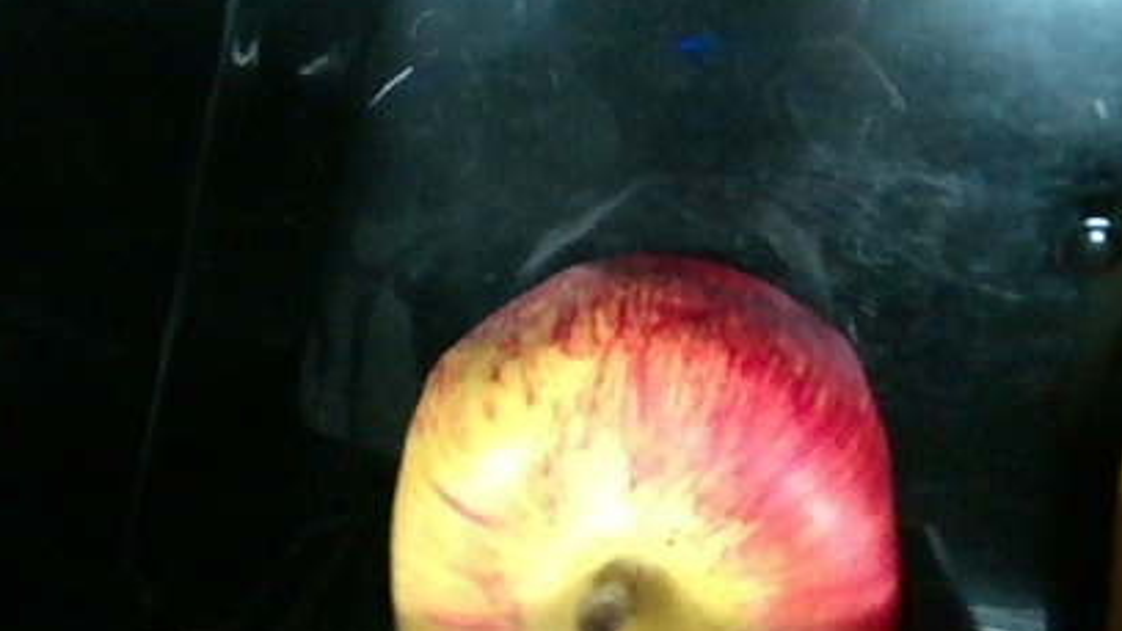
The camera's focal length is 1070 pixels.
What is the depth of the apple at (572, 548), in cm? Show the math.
Real size ~ 5.7 cm
Edge pixels: (392, 548), (894, 548)
Size in pixels = 894 - 392 = 502 px
Distance from the camera = focal length * real size / size in pixels = 1070 * 5.7 / 502 = 12.1 cm
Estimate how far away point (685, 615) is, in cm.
11.6
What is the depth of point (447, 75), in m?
0.18
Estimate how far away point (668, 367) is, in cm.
12.1
